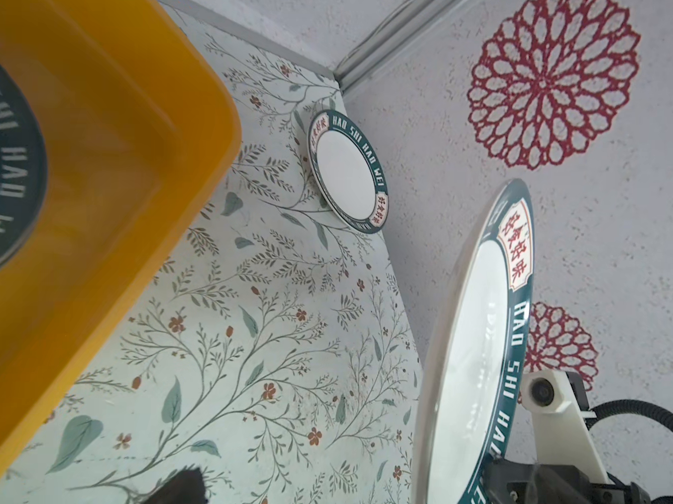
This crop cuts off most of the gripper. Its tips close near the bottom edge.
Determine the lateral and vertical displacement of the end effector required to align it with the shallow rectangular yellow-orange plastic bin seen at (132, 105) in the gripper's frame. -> Left: 7.6 inches / up: 3.7 inches
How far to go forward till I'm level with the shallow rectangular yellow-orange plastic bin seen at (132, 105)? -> 10.6 inches
